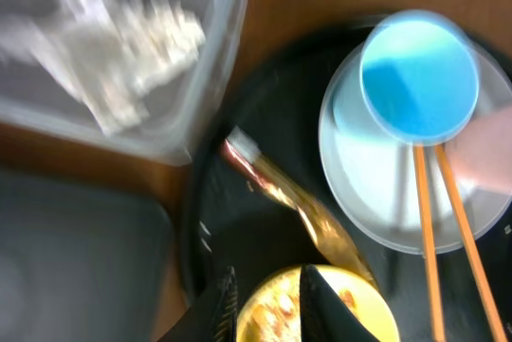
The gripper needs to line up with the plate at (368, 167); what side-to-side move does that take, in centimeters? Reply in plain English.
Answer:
The lateral shift required before the jaws line up with the plate at (368, 167) is 8.5 centimeters to the right.
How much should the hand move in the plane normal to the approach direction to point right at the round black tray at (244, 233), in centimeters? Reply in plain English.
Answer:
The alignment correction needed for the round black tray at (244, 233) in the end effector's frame is 2.2 centimeters to the left and 8.5 centimeters down.
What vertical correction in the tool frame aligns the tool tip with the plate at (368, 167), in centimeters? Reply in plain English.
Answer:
The up/down offset of the plate at (368, 167) from the tool axis, in the tool frame, is 4.3 centimeters down.
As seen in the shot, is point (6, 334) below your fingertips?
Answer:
Yes.
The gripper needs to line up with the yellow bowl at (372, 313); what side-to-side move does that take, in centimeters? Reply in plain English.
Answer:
The lateral shift required before the jaws line up with the yellow bowl at (372, 313) is 7.6 centimeters to the right.
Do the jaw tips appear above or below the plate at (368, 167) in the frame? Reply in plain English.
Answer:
The jaw tips appear below the plate at (368, 167) in the frame.
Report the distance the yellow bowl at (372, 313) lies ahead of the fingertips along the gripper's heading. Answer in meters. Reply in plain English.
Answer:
The forward offset of the yellow bowl at (372, 313) from the gripper's fingertips along the gripper's axis is 0.087 meters.
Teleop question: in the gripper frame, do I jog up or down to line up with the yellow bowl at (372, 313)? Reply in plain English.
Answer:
In the end effector's frame, pointing straight at the yellow bowl at (372, 313) requires the gripper to move down.
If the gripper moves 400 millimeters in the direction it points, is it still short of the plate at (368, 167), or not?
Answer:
No.
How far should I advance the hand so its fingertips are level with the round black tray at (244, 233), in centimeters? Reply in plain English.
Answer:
Projected onto the approach axis, the distance from the fingertips to the round black tray at (244, 233) comes to 13.5 centimeters.
